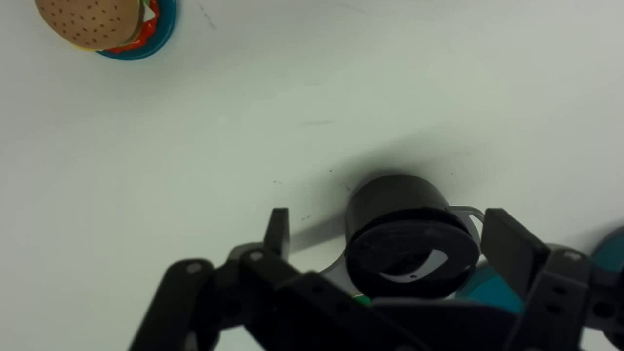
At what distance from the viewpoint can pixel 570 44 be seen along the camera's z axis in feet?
1.102

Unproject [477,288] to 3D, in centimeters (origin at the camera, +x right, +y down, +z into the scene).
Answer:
(19.2, 13.1, 42.3)

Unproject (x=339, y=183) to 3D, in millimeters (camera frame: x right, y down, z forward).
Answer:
(26, 7, 384)

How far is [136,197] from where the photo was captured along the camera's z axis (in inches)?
15.04

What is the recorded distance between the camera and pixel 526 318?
0.080 metres

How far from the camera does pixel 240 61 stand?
0.330m

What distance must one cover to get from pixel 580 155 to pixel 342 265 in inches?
11.05

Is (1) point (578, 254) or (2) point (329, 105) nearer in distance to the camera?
(1) point (578, 254)

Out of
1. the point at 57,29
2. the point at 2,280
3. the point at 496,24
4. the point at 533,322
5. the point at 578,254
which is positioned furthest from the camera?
the point at 2,280

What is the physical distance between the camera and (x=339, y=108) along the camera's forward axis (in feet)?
1.154

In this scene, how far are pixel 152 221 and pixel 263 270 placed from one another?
0.330 metres

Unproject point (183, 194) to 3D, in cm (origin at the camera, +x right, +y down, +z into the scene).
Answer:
(-14.0, 1.9, 38.3)

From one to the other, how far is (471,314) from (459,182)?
1.051 ft

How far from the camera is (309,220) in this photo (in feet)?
1.314

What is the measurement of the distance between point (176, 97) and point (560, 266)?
0.327m

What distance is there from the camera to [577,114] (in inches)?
14.32

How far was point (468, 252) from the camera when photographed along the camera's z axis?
1.015 feet

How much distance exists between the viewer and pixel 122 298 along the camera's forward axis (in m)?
0.439

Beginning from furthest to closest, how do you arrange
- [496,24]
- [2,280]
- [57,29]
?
[2,280] → [496,24] → [57,29]

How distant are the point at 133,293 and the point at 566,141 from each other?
0.519 m

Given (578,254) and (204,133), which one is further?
(204,133)

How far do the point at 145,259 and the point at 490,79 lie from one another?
1.373 ft

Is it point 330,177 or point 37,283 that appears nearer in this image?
point 330,177
